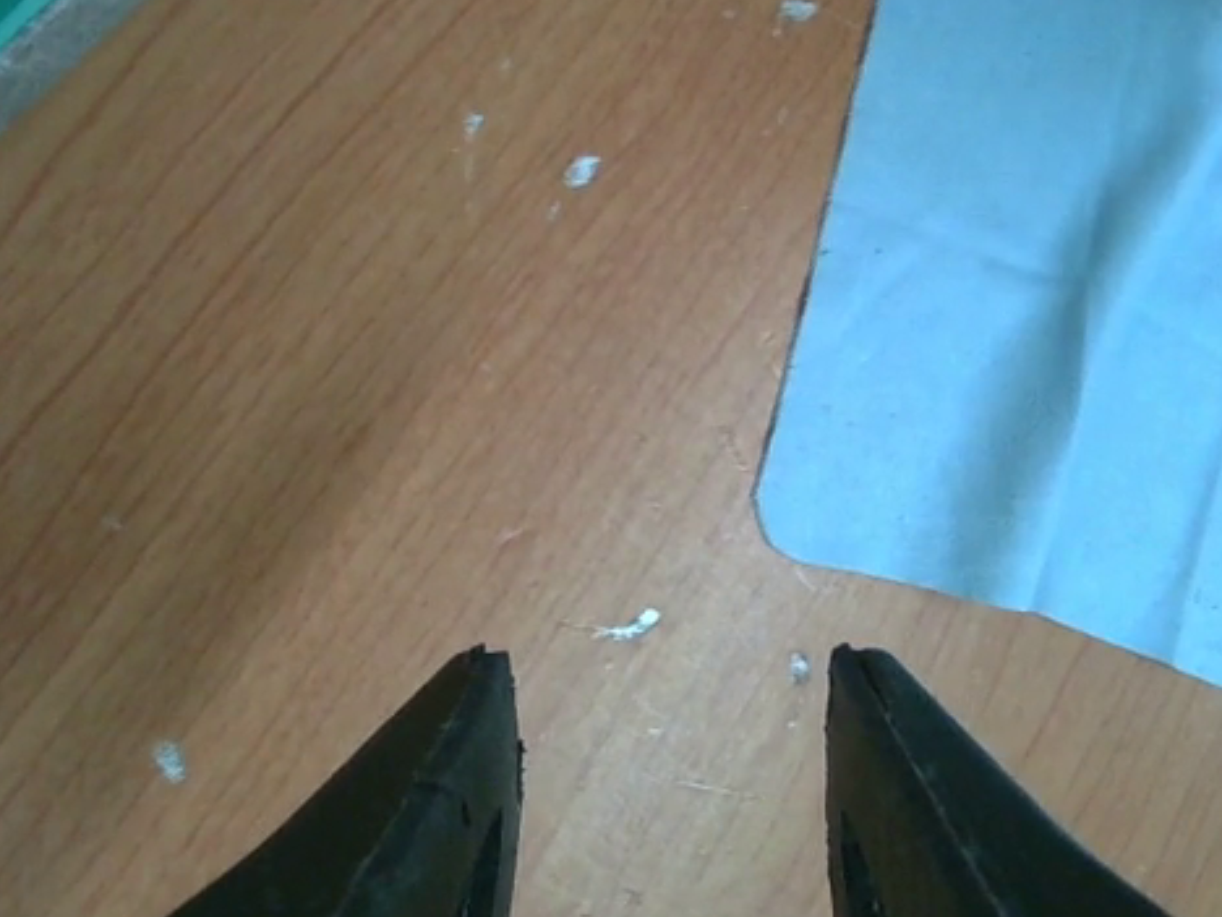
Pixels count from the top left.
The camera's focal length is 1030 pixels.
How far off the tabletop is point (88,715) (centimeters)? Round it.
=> 0 cm.
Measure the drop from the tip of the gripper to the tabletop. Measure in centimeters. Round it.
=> 7 cm.
